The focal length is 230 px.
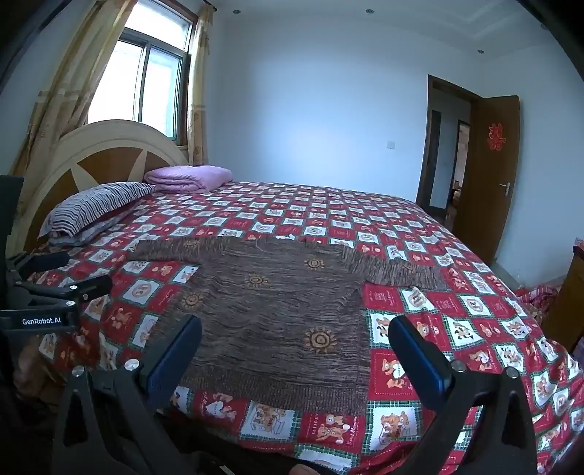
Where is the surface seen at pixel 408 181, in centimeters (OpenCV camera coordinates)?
(135.1, -82.4, 231.5)

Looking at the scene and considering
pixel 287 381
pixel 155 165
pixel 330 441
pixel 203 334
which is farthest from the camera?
pixel 155 165

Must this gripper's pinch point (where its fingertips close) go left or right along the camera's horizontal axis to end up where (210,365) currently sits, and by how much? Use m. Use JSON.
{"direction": "left", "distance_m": 0.134}

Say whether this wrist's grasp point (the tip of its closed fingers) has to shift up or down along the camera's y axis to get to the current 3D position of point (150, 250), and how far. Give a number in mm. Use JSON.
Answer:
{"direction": "up", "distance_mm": 40}

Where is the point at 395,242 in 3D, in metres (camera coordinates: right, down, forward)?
(0.370, -0.032, 0.756)

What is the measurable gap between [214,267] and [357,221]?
2.062ft

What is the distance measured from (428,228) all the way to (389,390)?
87.9cm

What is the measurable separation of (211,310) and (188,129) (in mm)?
1939

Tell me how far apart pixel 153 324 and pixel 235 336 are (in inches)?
6.82

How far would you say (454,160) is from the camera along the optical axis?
3369mm

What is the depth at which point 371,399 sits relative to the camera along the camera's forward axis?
0.270m

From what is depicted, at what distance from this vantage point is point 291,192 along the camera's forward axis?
138.2cm

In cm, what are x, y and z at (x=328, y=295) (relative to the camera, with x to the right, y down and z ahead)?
(7.2, 9.3, 46.4)

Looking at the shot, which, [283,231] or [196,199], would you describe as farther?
[196,199]

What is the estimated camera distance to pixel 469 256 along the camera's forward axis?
0.692m

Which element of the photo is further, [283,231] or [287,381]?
[283,231]

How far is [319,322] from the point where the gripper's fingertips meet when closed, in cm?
28.6

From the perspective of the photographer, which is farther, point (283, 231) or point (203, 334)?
point (283, 231)

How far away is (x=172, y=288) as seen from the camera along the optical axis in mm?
453

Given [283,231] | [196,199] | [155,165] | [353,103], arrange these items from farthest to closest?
[353,103] > [155,165] > [196,199] > [283,231]

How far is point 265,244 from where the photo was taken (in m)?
0.683

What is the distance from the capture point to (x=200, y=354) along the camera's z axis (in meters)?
0.318

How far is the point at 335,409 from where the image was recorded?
0.859ft

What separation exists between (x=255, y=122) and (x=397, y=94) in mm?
1676

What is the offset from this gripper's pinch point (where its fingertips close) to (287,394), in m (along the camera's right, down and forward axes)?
(-0.011, 0.170, 0.148)

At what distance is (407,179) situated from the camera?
2.305 metres

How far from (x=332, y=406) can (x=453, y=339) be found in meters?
0.284
